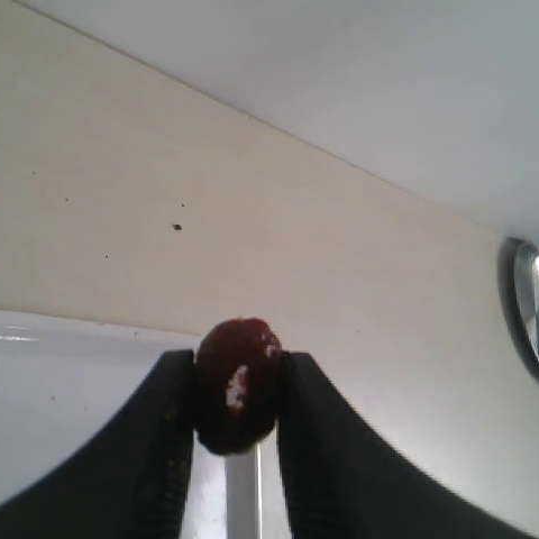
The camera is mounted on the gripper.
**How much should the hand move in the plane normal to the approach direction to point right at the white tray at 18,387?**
Left by 10.1 cm and down by 7.9 cm

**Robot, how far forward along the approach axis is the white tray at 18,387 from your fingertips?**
11.4 cm

